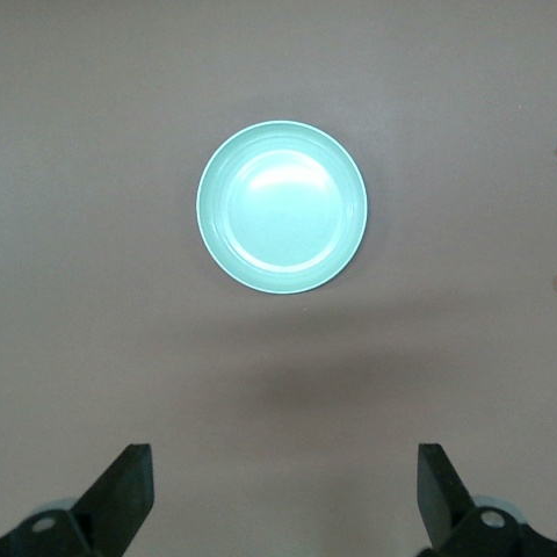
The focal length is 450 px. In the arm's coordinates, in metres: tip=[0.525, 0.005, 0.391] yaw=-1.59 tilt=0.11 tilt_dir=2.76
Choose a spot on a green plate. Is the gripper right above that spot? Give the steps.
Green plate: at (282, 208)
Spot straight below the gripper: (317, 276)
Offset right in the picture ≈ -0.042 m
Offset up in the picture ≈ 0.080 m
Picture right, in the arm's axes = (cos(yaw), sin(yaw)) = (cos(-1.59), sin(-1.59)) = (-0.019, -1.000)
Picture up, in the arm's axes = (-sin(yaw), cos(yaw)) = (1.000, -0.019)
Move = offset right × picture right + offset up × picture up = -0.042 × (-0.019, -1.000) + 0.080 × (1.000, -0.019) = (0.081, 0.040) m
Target = tip + move = (0.525, 0.005) + (0.081, 0.040) = (0.606, 0.045) m
Length of the move = √(0.081² + 0.040²) = 0.090 m
Lined up (within 0.02 m)? 0.090 ≥ 0.02, so no
